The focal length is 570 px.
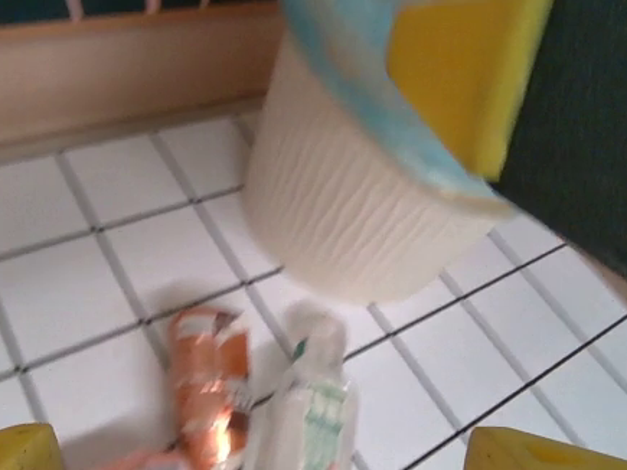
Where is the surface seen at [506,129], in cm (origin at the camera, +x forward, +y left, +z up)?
(10.0, -3.2, 1.8)

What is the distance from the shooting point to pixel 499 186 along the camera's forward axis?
10.3cm

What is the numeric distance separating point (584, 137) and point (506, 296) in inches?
21.57

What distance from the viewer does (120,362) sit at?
427mm

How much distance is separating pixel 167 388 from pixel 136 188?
0.663ft

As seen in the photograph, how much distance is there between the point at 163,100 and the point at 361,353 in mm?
344

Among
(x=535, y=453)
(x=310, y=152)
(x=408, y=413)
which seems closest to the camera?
(x=535, y=453)

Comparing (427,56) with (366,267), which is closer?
(427,56)

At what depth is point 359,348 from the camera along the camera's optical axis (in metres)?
0.512

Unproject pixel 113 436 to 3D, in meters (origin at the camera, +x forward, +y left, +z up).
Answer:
(0.394, 0.144, -0.145)

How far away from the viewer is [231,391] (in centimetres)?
38.7

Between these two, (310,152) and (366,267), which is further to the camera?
(366,267)

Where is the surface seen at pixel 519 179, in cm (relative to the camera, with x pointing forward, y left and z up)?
(10.1, -3.5, 0.9)

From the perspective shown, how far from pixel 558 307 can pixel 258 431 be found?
369 millimetres

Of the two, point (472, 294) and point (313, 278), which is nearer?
point (313, 278)

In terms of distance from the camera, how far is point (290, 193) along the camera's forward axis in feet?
1.527

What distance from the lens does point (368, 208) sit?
1.384 feet

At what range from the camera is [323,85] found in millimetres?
371

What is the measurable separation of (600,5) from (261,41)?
0.588 meters

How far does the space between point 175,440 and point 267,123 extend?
10.15 inches

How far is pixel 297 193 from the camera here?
0.456 m

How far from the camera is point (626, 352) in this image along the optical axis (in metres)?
0.623

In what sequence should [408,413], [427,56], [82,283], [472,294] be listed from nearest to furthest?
1. [427,56]
2. [82,283]
3. [408,413]
4. [472,294]
